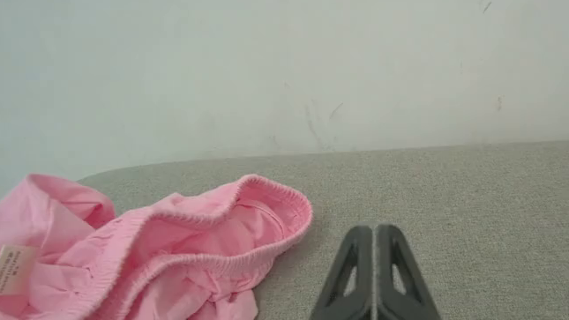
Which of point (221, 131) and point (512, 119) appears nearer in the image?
point (512, 119)

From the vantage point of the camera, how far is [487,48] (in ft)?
1.686

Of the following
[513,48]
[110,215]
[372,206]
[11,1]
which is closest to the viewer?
[110,215]

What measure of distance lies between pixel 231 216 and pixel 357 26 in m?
0.332

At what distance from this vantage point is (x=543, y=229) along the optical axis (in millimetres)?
291

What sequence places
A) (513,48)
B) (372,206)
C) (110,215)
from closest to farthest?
(110,215) < (372,206) < (513,48)

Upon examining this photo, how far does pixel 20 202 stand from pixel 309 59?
383 mm

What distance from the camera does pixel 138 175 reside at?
53.3 cm

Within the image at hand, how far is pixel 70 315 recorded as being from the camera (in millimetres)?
231

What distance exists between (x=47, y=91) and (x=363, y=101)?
429mm

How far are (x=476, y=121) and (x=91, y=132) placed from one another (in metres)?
0.548

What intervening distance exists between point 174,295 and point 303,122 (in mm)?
391

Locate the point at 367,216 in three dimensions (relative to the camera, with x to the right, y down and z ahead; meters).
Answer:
(0.066, 0.046, 0.348)

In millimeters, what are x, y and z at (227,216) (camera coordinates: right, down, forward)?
(-36, 37, 300)

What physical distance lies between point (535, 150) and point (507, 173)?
6.4cm

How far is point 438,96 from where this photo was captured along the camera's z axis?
0.561 meters

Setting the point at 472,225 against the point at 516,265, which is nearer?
the point at 516,265

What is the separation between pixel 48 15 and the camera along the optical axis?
610 mm

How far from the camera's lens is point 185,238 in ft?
0.925

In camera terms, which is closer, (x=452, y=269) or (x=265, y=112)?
(x=452, y=269)

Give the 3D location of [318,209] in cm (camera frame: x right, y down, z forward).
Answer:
(2.8, 4.3, 37.6)

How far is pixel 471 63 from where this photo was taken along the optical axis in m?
0.528

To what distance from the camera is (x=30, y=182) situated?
27.0 cm
